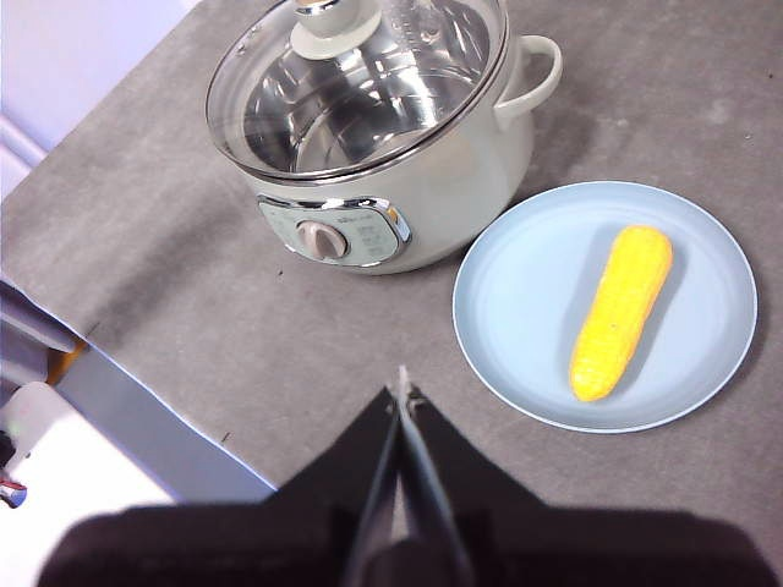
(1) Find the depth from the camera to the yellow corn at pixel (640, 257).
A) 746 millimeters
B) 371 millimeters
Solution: B
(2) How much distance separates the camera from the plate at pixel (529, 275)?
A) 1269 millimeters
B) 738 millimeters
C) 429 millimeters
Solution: C
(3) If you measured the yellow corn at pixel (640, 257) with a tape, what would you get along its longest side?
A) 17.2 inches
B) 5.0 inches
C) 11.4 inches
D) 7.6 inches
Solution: B
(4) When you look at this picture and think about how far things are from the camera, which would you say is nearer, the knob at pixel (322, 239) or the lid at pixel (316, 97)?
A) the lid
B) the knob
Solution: B
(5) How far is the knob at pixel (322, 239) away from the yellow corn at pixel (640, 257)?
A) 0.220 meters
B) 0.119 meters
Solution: A
